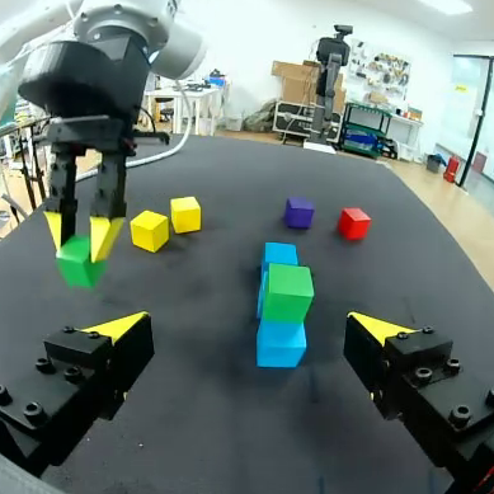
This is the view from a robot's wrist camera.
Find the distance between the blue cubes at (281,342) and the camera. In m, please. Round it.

0.17

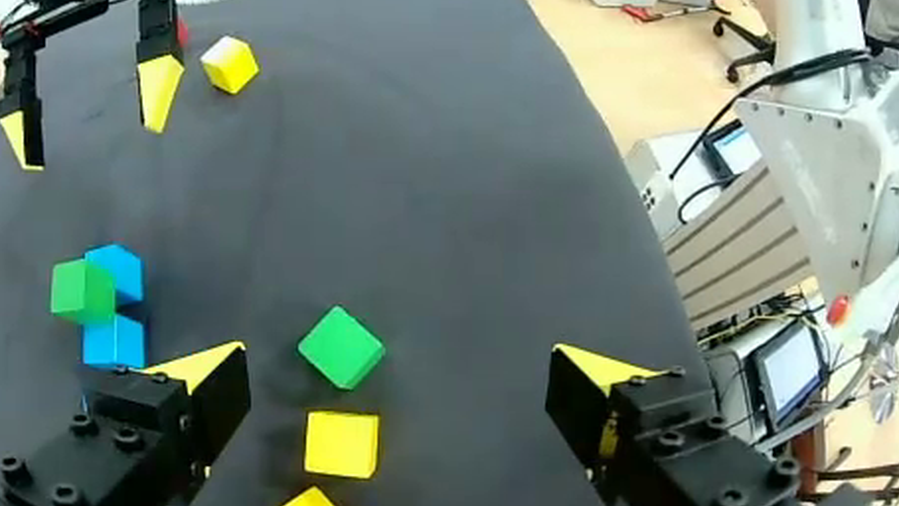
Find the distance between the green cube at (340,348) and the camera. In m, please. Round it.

0.19

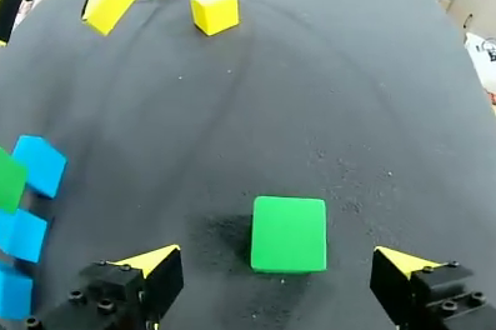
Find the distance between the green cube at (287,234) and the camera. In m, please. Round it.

0.11

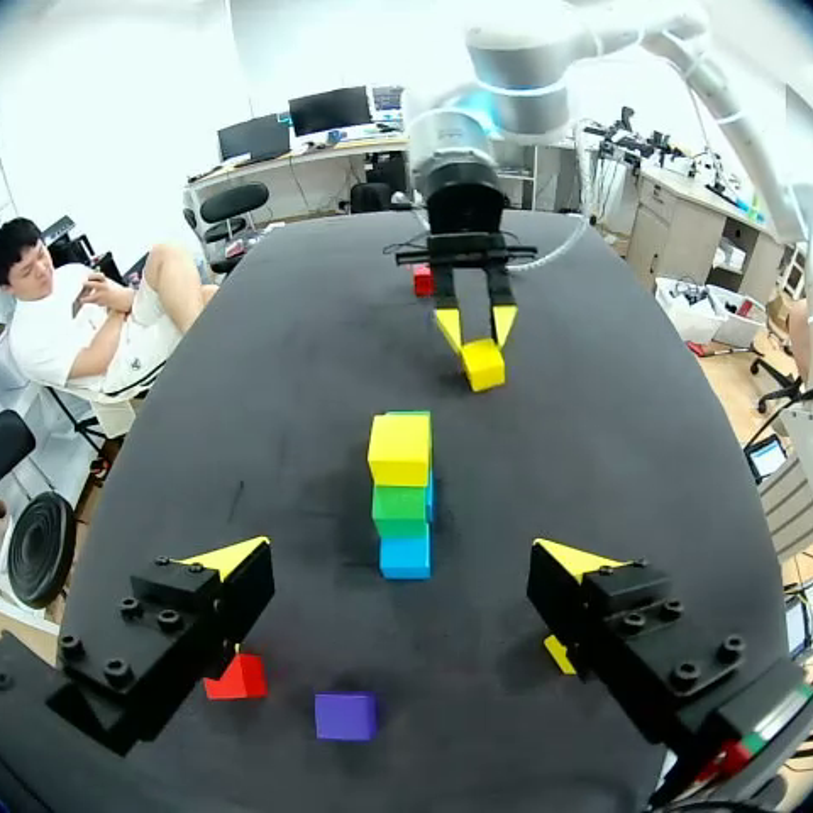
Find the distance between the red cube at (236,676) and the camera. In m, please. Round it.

0.16

